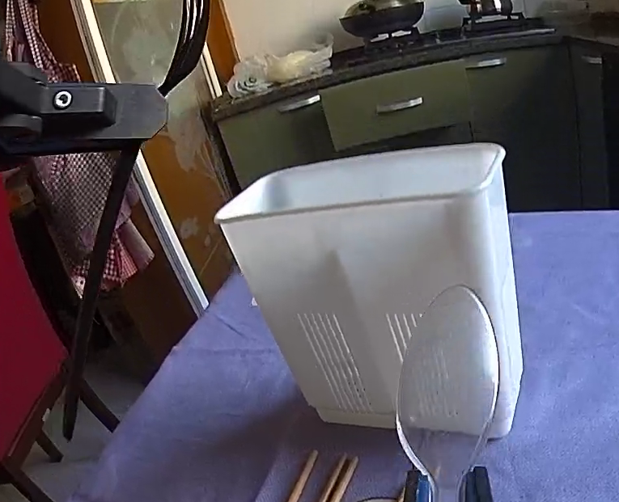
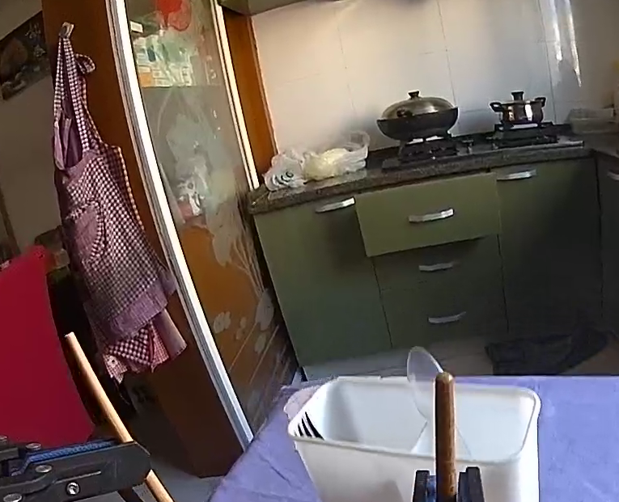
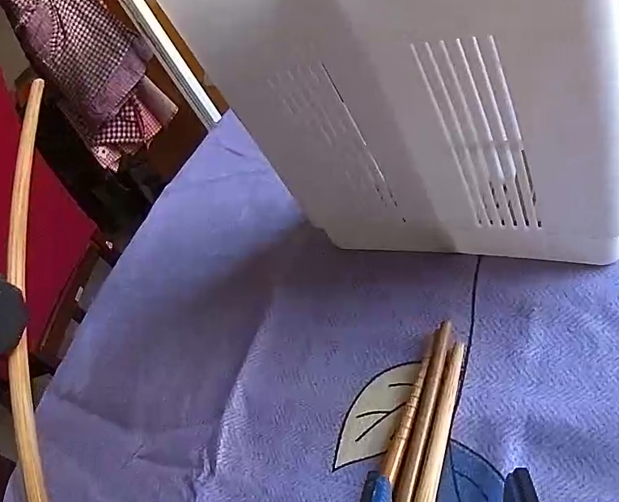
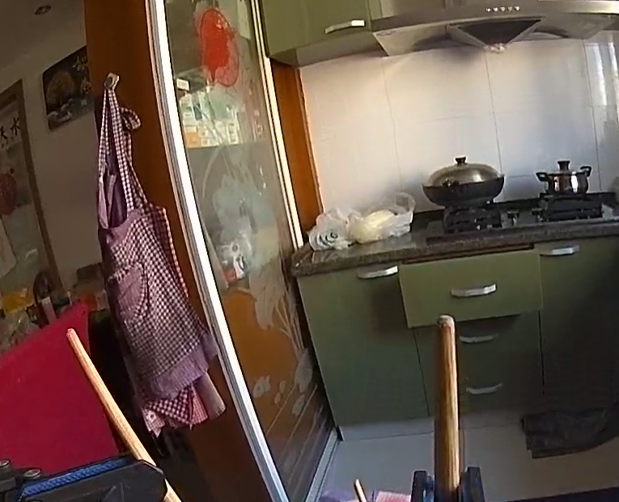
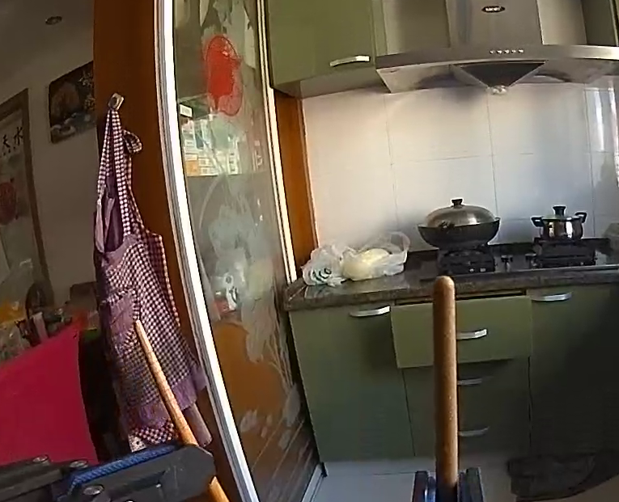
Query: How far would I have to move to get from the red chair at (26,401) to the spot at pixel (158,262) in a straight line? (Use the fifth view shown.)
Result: Approximately 0.52 meters.
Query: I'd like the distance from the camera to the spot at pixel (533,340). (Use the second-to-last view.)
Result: Somewhere near 1.69 meters.
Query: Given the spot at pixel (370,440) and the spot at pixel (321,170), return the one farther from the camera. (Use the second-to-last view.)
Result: The spot at pixel (321,170) is further away.
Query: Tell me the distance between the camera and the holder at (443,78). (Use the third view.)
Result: The depth is 0.13 meters.
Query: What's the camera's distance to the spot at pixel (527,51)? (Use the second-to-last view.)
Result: I'd estimate 2.00 meters.
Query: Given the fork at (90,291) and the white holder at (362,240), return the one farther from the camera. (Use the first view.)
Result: The farther one is the white holder.
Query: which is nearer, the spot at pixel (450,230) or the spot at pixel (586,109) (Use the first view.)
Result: Closer: the spot at pixel (450,230)
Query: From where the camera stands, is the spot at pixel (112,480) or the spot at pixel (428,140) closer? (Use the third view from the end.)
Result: The spot at pixel (428,140), by the look of it.
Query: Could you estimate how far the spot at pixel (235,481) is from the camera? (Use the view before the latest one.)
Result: 1.53 meters from the camera.
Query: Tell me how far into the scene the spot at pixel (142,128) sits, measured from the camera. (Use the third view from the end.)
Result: Roughly 1.34 meters from the viewpoint.
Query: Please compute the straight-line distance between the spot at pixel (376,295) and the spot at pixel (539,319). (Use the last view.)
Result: Roughly 0.59 meters.
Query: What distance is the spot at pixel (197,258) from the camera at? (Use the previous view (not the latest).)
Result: 1.30 meters from the camera.
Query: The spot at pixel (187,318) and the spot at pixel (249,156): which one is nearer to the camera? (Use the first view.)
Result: The spot at pixel (187,318) sits closer.
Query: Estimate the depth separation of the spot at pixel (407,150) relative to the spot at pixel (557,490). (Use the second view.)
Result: 1.61 meters farther.
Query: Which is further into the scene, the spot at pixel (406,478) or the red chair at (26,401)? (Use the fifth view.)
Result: Probably the spot at pixel (406,478).
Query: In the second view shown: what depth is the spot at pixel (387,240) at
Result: 1.72 meters from the camera.
